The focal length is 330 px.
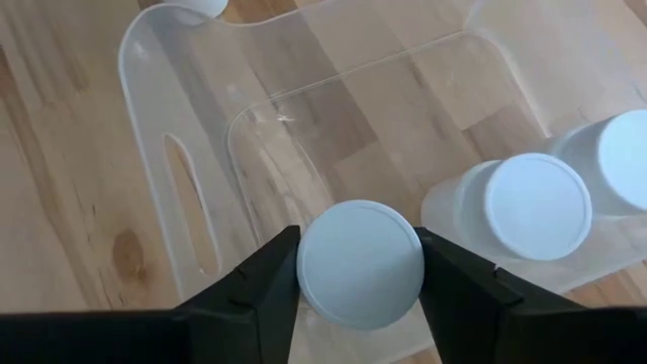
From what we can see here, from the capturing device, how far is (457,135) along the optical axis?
7.49 inches

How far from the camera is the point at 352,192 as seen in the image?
18.6cm

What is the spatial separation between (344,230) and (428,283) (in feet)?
0.089

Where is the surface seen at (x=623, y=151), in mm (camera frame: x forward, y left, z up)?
(108, -98, 11)

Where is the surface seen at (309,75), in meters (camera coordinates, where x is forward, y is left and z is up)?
(0.201, 0.012, 0.066)

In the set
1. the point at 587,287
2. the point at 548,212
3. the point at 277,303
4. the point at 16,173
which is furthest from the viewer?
the point at 16,173

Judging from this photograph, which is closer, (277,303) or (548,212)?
(277,303)

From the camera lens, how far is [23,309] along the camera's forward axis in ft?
0.590

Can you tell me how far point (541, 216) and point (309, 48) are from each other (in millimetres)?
159

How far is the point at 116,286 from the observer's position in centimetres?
18.1

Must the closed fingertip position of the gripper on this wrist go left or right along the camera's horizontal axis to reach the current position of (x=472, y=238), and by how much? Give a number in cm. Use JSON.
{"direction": "right", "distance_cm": 4.1}

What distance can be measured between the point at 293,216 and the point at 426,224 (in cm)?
7.2

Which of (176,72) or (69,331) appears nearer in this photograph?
(69,331)

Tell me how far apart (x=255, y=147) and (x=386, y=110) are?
8.1 cm

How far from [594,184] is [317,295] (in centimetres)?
9.9

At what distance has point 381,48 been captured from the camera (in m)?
0.203

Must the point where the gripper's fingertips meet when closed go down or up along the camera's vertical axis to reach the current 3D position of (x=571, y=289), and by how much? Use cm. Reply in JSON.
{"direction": "down", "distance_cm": 3.8}

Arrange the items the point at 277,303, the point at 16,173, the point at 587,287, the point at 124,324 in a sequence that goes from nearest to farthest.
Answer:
1. the point at 124,324
2. the point at 277,303
3. the point at 587,287
4. the point at 16,173

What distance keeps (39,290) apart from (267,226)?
0.434 ft

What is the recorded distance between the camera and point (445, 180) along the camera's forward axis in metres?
0.179

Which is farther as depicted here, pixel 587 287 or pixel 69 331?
pixel 587 287

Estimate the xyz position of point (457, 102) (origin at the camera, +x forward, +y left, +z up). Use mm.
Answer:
(194, -76, 48)

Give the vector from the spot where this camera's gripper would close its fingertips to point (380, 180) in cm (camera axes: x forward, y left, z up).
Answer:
(7.8, -1.8, 2.0)

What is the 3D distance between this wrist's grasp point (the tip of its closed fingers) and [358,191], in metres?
0.078

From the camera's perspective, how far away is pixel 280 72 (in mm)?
202

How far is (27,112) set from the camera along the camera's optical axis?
0.202 metres

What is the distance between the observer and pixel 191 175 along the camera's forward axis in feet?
0.627
